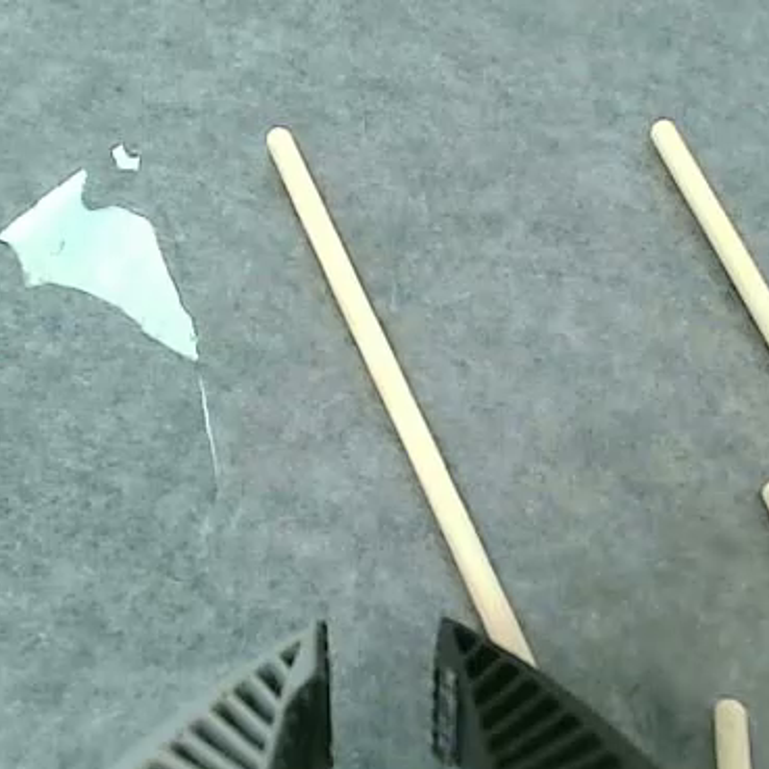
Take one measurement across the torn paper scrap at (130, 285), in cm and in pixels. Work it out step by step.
Real span ~ 4.3 cm
Opposite edges: (32, 208), (197, 338)
Span in the image = sqrt((197 - 32)**2 + (338 - 208)**2) = 210 px
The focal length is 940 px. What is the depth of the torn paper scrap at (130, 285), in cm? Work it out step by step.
Depth = focal length * real span / span in the image = 940 * 4.3 / 210 = 19.2 cm
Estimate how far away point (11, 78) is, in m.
0.20
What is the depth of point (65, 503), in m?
0.17
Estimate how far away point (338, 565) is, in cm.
17.3
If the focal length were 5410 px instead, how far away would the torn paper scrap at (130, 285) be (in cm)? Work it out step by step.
Depth = focal length * real span / span in the image = 5410 * 4.3 / 210 = 110.8 cm
